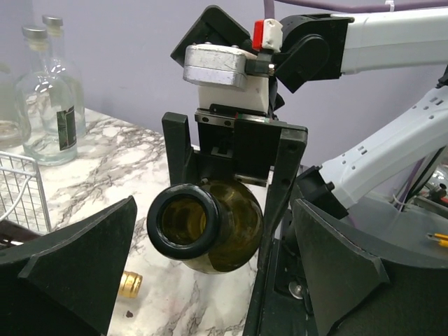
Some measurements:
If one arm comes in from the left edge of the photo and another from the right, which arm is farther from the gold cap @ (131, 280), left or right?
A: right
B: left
A
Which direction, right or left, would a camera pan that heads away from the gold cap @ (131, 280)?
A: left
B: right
B
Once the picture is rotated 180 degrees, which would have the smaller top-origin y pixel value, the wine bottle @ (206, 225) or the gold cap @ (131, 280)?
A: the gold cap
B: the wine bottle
A
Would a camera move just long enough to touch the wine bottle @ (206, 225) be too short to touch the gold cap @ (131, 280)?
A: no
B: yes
B
